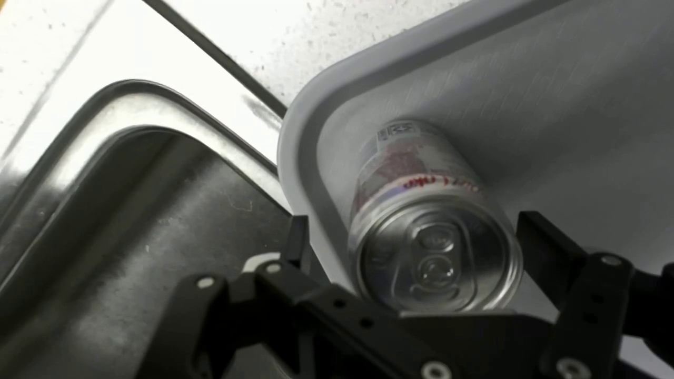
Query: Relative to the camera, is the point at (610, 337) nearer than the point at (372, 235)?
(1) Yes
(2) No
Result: 1
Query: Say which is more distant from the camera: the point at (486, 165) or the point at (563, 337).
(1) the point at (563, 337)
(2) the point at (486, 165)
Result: 2
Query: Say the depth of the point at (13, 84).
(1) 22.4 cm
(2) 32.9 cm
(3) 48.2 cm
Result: 1
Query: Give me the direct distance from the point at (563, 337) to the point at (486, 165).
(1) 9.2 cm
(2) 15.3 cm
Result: 2
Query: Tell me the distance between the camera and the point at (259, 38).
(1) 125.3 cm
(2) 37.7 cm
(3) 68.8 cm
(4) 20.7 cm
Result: 4
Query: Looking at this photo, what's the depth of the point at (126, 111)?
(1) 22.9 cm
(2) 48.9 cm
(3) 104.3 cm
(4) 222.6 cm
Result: 1
